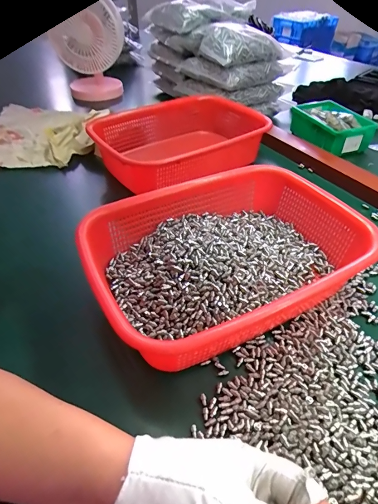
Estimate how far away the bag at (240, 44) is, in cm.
67.9
